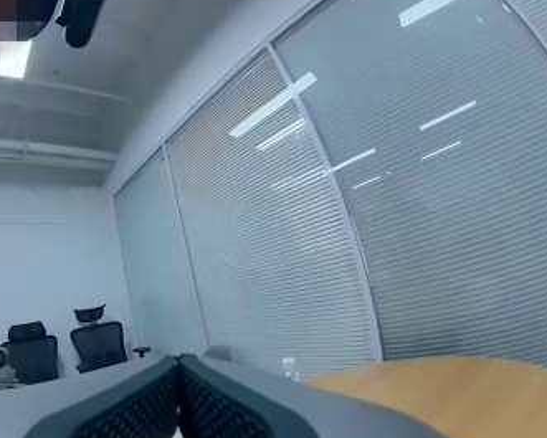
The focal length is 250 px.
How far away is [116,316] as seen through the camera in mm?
2119

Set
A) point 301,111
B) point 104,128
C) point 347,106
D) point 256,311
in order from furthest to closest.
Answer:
point 104,128, point 256,311, point 301,111, point 347,106

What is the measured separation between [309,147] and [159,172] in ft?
4.354

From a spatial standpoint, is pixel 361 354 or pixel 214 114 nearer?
pixel 361 354

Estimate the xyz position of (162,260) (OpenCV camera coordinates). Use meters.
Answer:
(-0.906, 0.347, 1.912)

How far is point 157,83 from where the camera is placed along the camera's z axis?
1.945 m

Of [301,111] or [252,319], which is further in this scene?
[252,319]

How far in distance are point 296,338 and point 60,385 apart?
137.6cm

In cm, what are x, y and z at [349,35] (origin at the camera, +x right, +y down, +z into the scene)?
(42.4, -88.4, 113.4)

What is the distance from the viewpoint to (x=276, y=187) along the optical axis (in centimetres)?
137.4

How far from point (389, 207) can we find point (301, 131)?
55.7 cm

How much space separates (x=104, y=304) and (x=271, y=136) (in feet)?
7.464

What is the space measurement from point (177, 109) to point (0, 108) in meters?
2.007

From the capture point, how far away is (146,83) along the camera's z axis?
2.054 m

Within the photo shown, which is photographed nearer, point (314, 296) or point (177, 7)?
point (314, 296)

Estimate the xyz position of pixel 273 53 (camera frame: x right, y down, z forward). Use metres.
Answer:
(0.050, -0.948, 1.349)

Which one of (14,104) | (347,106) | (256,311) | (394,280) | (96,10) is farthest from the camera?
(14,104)

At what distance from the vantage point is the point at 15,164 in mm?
1740

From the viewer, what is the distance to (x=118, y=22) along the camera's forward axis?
1708 mm

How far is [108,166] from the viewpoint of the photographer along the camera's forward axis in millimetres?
2352

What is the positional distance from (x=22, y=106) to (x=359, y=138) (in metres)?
2.951

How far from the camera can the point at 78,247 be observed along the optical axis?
2048mm

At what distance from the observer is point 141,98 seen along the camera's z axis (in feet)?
6.868
